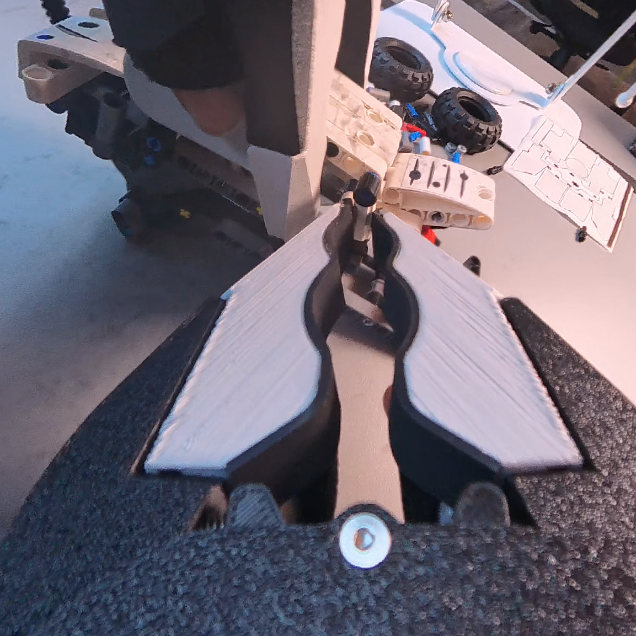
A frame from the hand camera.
the point at (x=252, y=518) distance from lens	2.5 inches
the point at (x=123, y=25) depth	3.7 inches
range to the point at (x=9, y=406)	5.9 inches
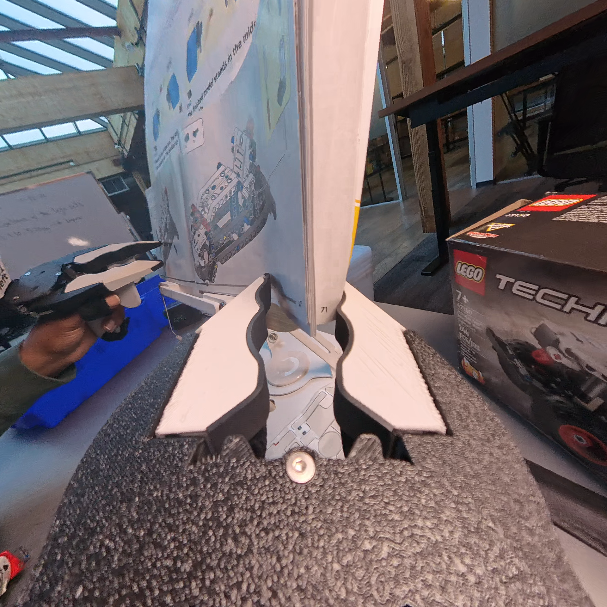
the point at (x=257, y=155) distance from lens	5.2 inches
the point at (x=541, y=87) depth	126.5 inches
range to the point at (x=192, y=186)	8.3 inches
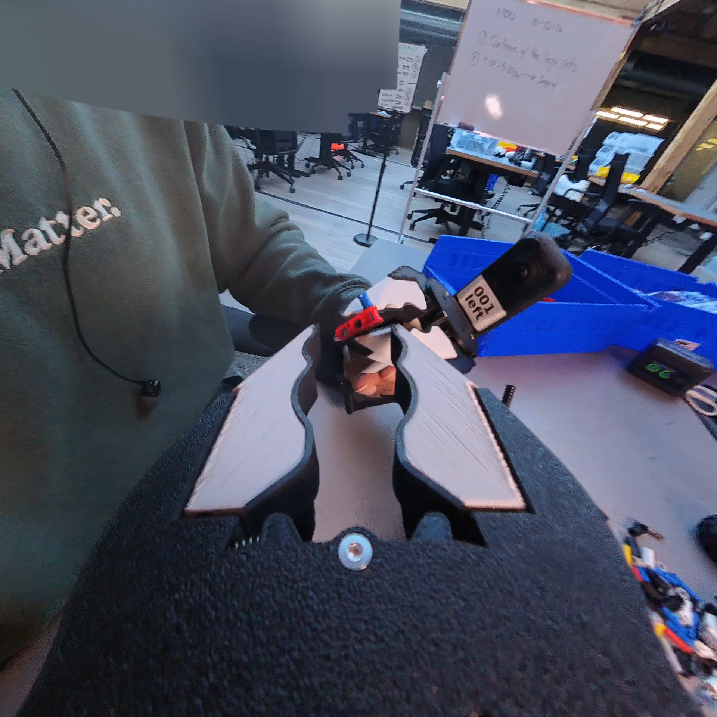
the point at (x=74, y=197) distance from lens	6.6 inches
the point at (x=74, y=556) depth	6.4 inches
range to the point at (x=638, y=14)	191.0 inches
